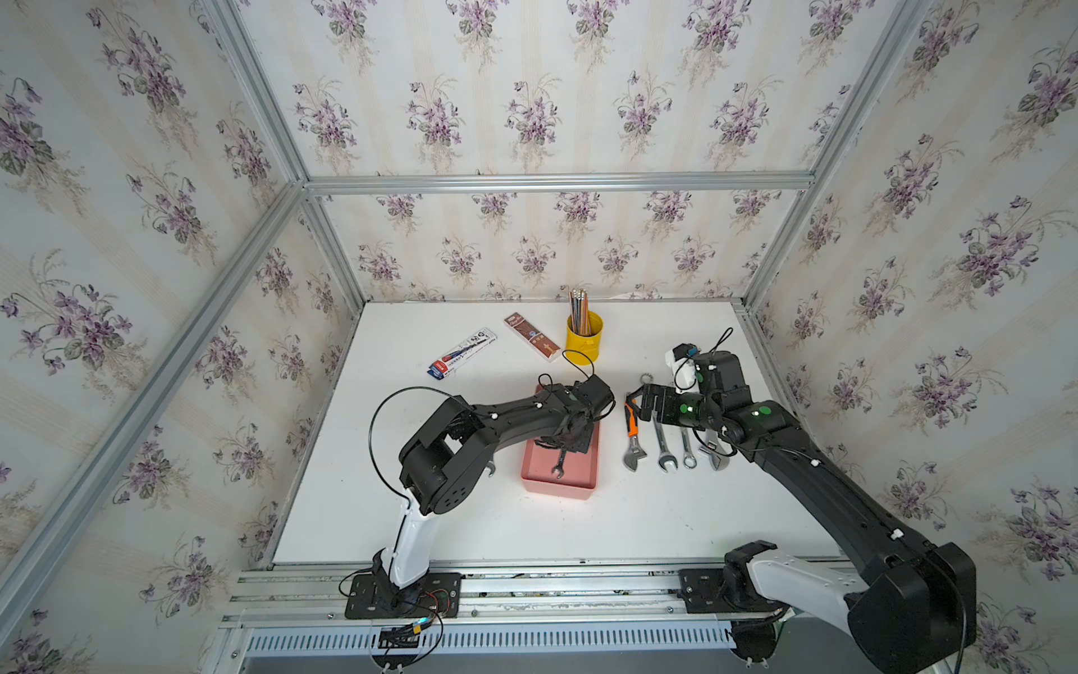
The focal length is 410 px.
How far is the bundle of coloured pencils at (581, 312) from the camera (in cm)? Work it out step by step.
Actual size ≈ 11.6 cm
Edge pixels: (580, 289), (582, 334)
Apparent size = √((582 − 580)² + (334 − 289)²) = 45 px
Depth = focal length × actual size / apparent size = 410 × 11.6 / 45 = 105.7 cm
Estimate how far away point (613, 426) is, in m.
0.972
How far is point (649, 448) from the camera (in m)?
0.935
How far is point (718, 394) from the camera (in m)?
0.614
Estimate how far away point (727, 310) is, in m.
1.228
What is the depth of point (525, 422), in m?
0.587
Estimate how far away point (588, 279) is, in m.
1.220
